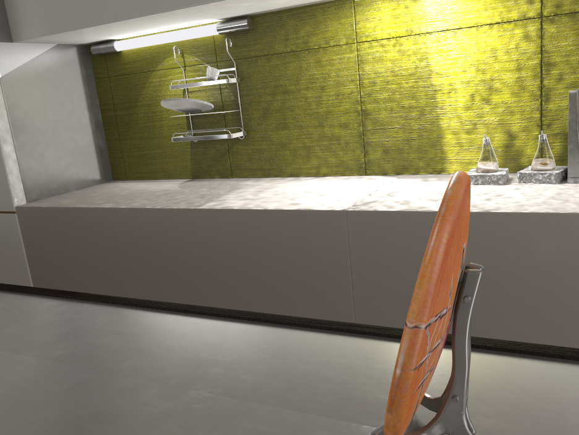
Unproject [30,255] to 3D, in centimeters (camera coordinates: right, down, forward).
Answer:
(-91, 13, 195)

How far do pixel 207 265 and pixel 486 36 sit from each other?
3.30 feet

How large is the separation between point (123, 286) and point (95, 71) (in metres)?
0.95

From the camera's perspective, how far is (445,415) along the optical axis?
1.22ft

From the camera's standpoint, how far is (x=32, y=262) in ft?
6.40

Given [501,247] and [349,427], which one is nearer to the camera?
[349,427]

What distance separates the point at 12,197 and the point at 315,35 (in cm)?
116

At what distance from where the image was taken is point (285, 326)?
0.61m

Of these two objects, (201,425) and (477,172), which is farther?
(477,172)

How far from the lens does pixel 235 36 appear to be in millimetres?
1874

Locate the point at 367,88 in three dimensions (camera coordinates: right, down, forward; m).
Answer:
(0.24, -0.40, 1.71)

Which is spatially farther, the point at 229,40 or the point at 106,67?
the point at 106,67

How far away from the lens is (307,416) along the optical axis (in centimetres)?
44

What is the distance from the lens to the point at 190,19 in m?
1.78

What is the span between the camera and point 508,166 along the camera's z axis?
157 centimetres

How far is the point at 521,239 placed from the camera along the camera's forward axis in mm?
1158

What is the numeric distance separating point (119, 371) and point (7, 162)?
1593 mm

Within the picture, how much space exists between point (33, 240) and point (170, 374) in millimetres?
1590

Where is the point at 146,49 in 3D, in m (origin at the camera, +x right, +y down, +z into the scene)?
(-0.53, -0.63, 2.06)

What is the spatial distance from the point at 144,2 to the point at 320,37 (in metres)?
0.54

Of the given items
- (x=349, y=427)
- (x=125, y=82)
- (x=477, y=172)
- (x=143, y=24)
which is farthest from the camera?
(x=125, y=82)

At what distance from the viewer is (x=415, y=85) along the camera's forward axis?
64.4 inches

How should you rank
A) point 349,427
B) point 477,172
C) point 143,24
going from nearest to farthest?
point 349,427, point 477,172, point 143,24
